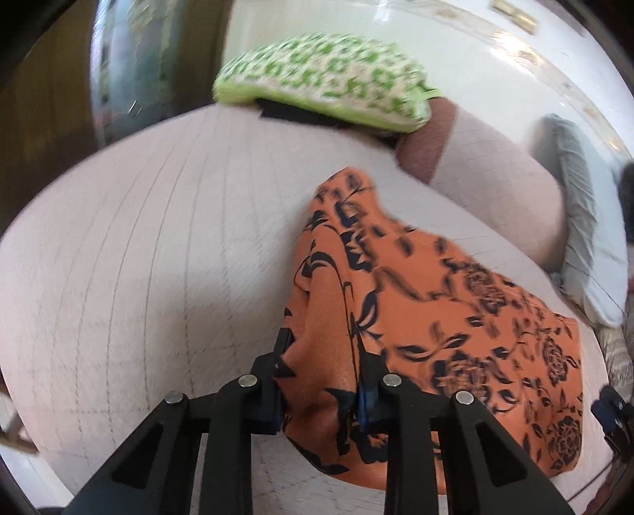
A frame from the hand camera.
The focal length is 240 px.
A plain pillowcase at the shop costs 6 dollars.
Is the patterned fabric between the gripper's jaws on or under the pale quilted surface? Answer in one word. On
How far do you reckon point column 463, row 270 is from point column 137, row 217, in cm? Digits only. 35.0
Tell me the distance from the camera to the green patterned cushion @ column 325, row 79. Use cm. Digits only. 34.7
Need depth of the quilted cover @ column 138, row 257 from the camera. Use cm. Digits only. 17.8
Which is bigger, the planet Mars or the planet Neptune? Neptune is much bigger than Mars.
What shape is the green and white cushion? It looks roughly rectangular with rounded, puffy sides.
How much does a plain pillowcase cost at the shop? A plain pillowcase costs 6 dollars.
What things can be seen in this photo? There are black gripper jaws, an orange floral cloth, several cushions and a pale quilted surface.
